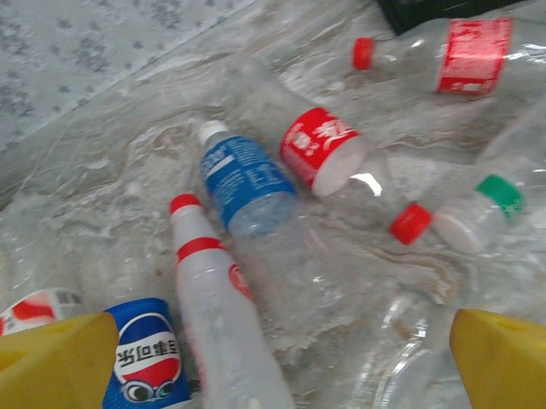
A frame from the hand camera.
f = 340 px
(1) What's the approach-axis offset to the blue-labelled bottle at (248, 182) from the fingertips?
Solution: 17.5 centimeters or so.
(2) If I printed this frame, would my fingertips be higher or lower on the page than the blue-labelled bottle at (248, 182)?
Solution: In the frame, the fingertips appear lower than the blue-labelled bottle at (248, 182).
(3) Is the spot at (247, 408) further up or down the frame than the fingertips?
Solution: The spot at (247, 408) is further down in the frame.
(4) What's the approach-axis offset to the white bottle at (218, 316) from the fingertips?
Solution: 10.6 centimeters or so.
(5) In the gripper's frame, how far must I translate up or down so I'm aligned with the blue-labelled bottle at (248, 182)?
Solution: It's 2.5 centimeters down in the gripper's frame.
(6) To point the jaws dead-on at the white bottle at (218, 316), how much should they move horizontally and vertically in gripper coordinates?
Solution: It's 4.3 centimeters left and 9.8 centimeters down in the gripper's frame.
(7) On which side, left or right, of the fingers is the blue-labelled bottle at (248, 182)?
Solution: The blue-labelled bottle at (248, 182)? left.
